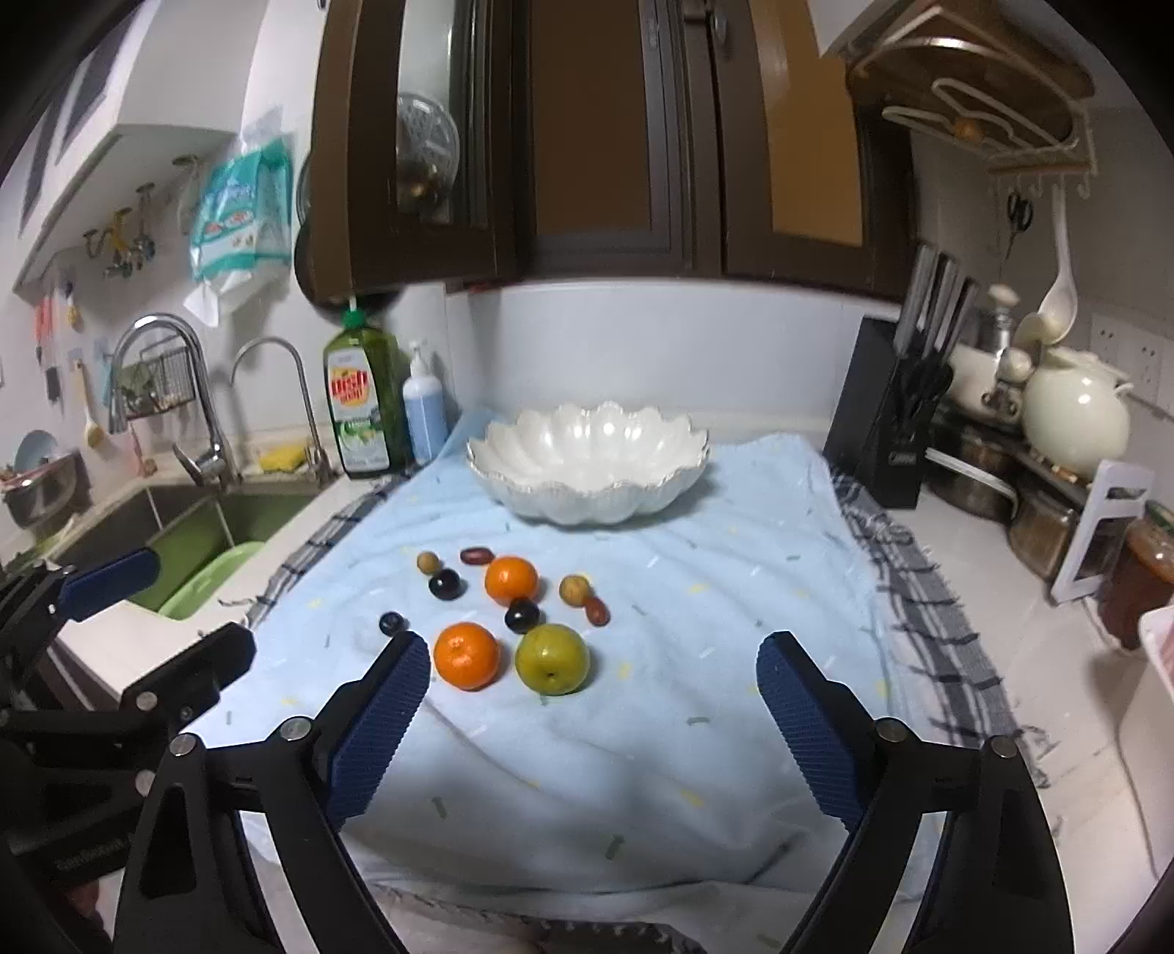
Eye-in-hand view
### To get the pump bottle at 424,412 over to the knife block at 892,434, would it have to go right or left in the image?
right

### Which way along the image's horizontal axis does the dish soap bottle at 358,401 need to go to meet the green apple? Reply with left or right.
right

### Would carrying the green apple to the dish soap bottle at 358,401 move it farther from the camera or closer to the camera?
farther

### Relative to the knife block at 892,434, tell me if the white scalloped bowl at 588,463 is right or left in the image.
left

